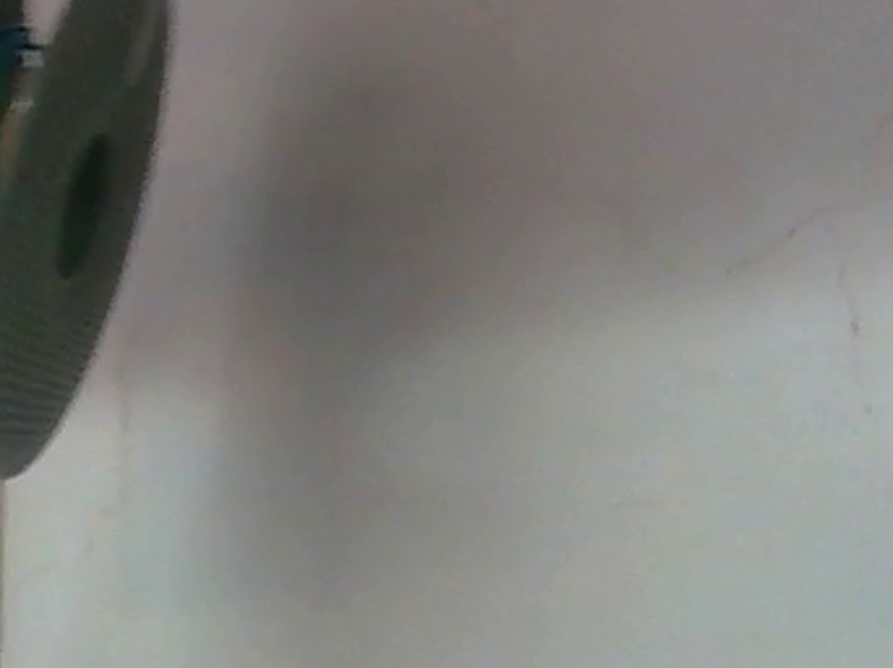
Input: In this image, is the outer disc @ (61, 223) less than 350 millimeters from the tips of the fingers? Yes or no?
Output: Yes.
